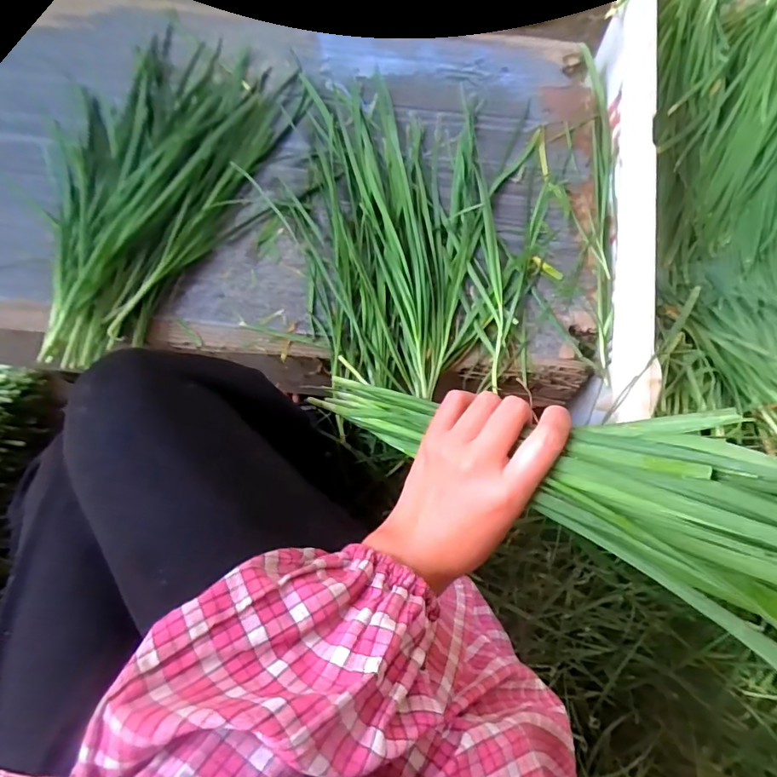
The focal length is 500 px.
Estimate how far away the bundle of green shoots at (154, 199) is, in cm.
48.2
